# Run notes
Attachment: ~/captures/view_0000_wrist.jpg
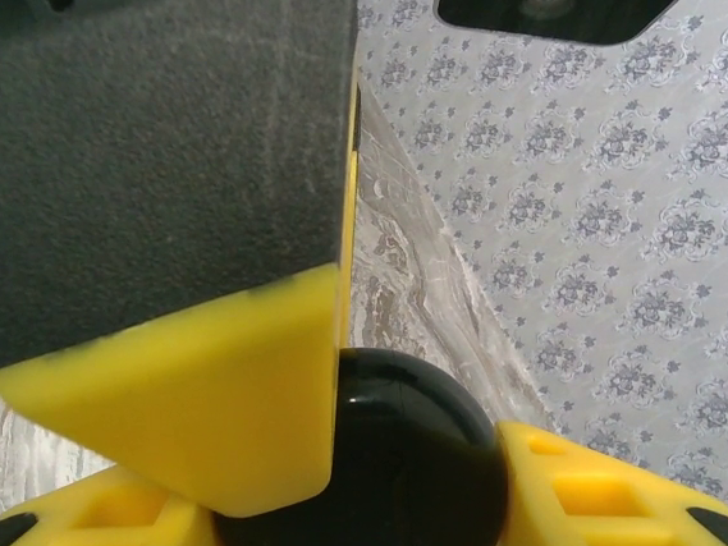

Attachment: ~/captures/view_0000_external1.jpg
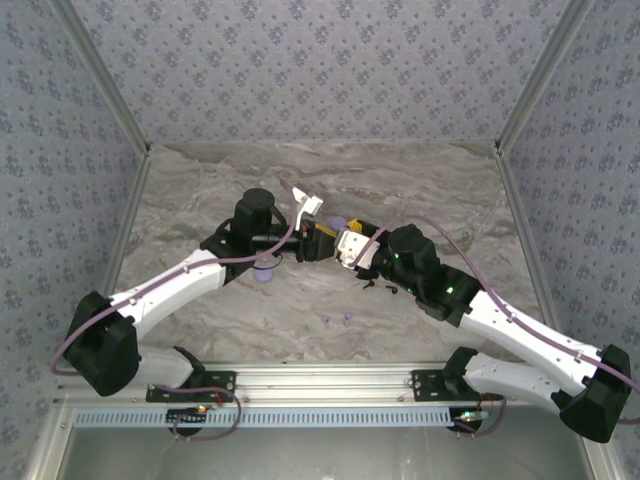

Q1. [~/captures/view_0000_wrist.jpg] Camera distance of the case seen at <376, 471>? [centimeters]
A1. 7.2

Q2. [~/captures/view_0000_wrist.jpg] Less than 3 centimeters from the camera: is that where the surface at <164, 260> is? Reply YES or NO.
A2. NO.

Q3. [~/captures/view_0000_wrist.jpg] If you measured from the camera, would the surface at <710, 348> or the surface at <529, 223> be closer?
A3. surface at <710, 348>

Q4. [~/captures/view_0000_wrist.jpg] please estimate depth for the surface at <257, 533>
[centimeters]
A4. 7.3

